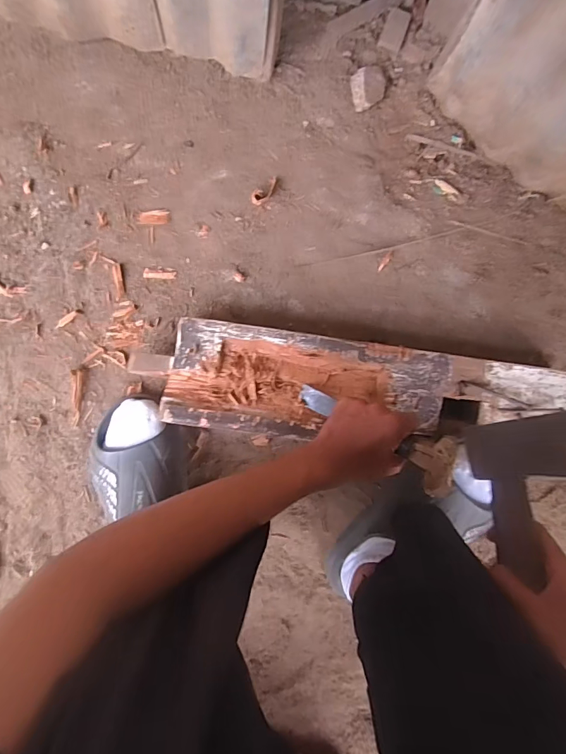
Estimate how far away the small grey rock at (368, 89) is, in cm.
59.3
